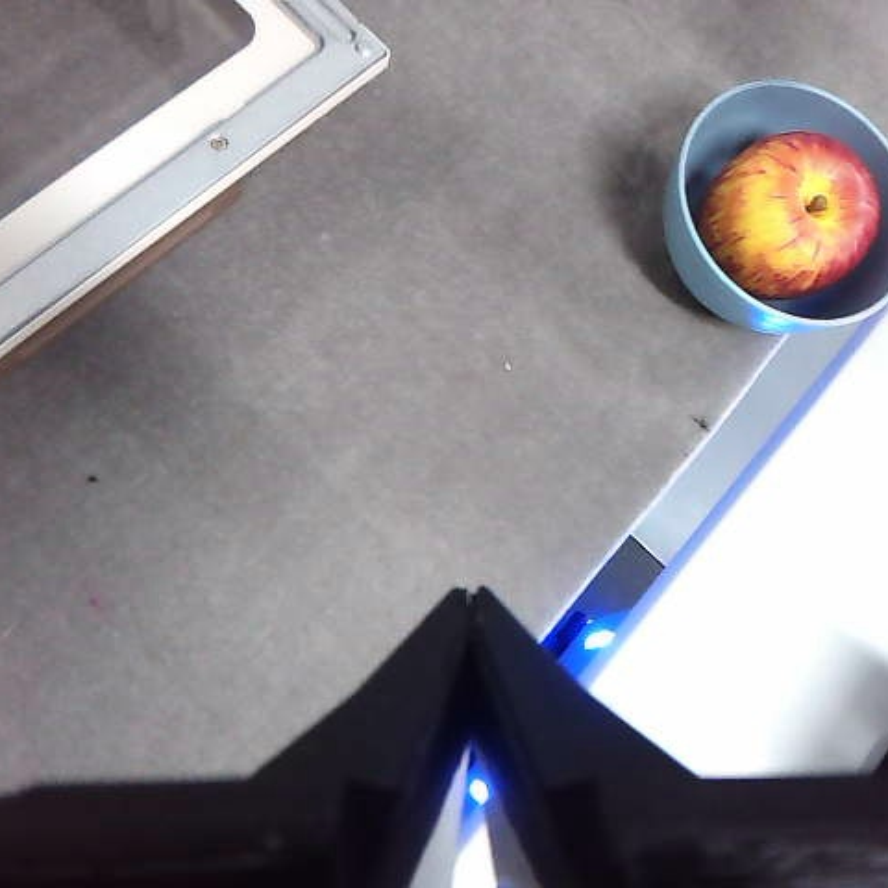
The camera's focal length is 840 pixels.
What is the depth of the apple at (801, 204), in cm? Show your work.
Physical size: about 7.8 cm
Edge pixels: (730, 277), (854, 152)
Apparent size = sqrt((854 - 730)^2 + (277 - 152)^2) = 176 px
Distance from the camera = focal length * physical size / apparent size = 840 * 7.8 / 176 = 37.2 cm
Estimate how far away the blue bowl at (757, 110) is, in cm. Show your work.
Physical size: about 12.1 cm
Edge pixels: (791, 82), (791, 332)
Apparent size = 332 - 82 = 250 px
Distance from the camera = focal length * physical size / apparent size = 840 * 12.1 / 250 = 40.7 cm
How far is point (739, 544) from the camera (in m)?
0.395
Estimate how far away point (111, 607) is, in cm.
33.2
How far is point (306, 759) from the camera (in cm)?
8.2
